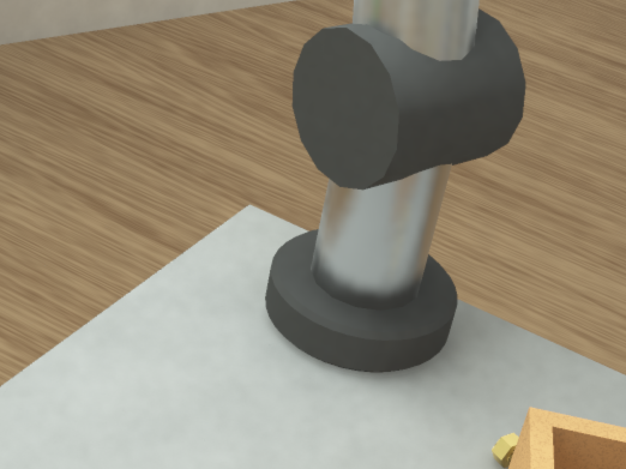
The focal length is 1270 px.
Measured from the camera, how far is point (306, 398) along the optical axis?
0.832 meters

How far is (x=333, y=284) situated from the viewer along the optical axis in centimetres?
86.7

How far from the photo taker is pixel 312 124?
0.817 metres

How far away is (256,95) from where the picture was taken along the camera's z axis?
2913 mm

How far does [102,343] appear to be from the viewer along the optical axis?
2.768 feet

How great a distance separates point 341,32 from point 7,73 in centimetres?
214.9

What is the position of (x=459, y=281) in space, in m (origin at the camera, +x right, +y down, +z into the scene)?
(0.279, 0.089, 2.410)

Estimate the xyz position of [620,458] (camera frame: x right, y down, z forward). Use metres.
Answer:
(0.161, 0.118, 0.665)

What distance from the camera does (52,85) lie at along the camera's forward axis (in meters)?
2.785

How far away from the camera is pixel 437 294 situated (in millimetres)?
896

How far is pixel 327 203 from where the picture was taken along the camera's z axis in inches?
33.76

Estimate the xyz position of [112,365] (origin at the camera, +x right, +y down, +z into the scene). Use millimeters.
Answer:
(-131, 85, 827)

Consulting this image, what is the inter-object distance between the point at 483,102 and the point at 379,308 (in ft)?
0.538

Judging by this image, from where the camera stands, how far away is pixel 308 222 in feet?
8.182
